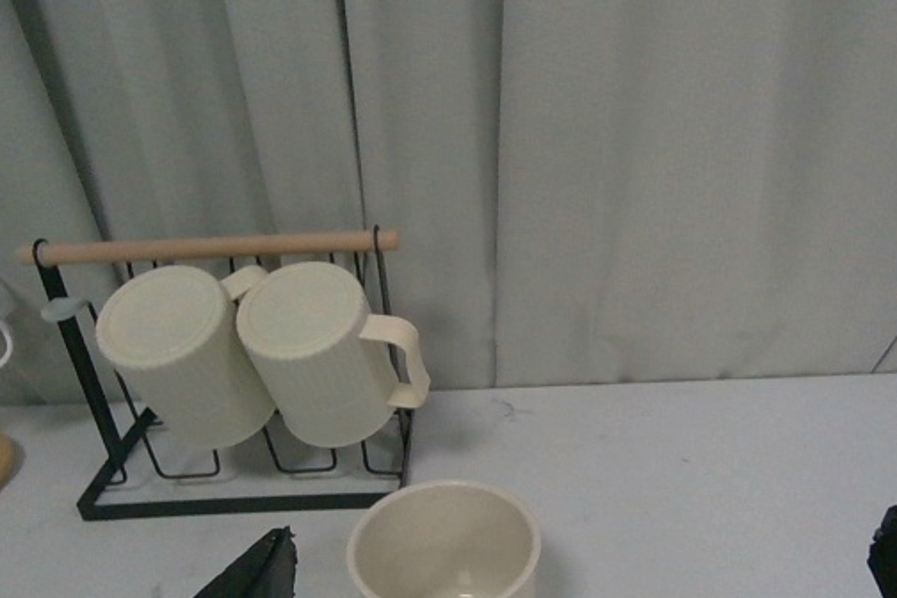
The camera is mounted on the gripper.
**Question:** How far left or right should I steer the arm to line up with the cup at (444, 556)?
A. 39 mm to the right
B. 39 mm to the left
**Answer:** B.

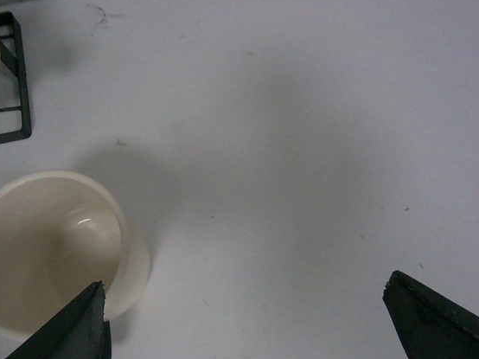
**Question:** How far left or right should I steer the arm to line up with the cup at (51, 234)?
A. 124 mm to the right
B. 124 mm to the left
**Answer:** B.

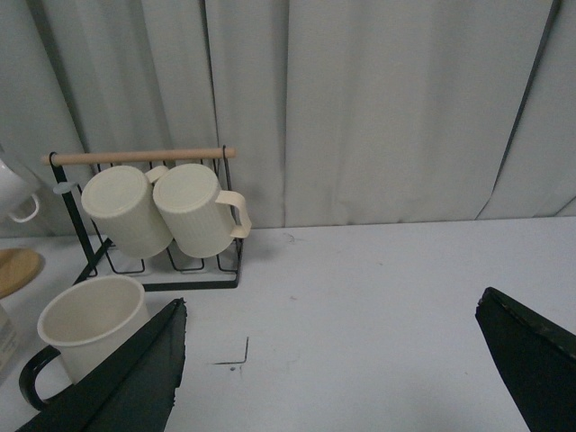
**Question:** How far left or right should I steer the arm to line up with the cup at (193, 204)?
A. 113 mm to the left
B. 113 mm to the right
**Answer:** A.

